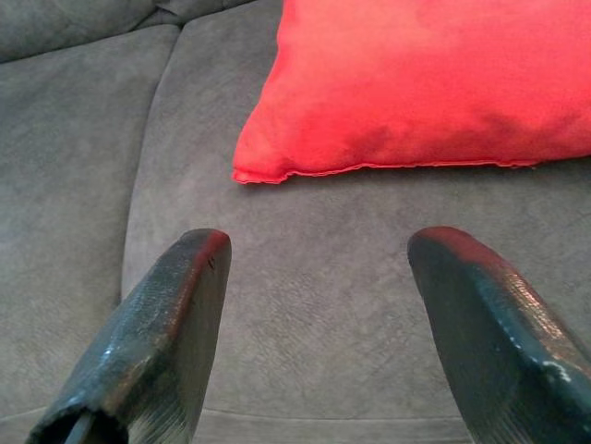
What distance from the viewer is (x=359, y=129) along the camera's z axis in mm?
264

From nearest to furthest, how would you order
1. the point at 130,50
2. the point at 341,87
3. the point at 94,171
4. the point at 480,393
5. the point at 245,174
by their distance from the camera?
1. the point at 480,393
2. the point at 341,87
3. the point at 245,174
4. the point at 94,171
5. the point at 130,50

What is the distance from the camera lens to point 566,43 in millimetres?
210

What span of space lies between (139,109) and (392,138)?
29.6 cm

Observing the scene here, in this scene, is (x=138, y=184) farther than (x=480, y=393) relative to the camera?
Yes

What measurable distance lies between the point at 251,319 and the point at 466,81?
0.714ft

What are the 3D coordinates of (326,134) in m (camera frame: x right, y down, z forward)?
(0.021, -0.061, 0.272)

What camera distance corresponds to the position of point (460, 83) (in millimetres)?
228

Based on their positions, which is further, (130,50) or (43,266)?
(130,50)

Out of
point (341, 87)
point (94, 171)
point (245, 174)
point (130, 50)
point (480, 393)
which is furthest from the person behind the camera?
point (130, 50)

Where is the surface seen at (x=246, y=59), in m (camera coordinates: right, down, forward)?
(-0.054, -0.170, 0.400)

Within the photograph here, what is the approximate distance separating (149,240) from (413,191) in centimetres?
22.8

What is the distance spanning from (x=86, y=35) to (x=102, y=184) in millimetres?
320

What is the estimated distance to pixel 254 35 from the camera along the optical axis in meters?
0.420

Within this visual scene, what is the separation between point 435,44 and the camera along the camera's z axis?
0.741 ft

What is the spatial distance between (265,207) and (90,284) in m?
0.176

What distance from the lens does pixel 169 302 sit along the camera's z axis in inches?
2.49

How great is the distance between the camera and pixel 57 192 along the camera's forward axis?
0.374 metres

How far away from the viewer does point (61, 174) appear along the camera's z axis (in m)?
0.385

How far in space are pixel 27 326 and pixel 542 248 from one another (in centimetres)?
41.5

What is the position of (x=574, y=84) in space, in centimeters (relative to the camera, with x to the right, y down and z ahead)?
(16.0, -7.7, 21.5)

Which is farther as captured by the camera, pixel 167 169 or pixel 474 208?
pixel 167 169

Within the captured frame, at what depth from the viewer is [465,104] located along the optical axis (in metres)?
0.235
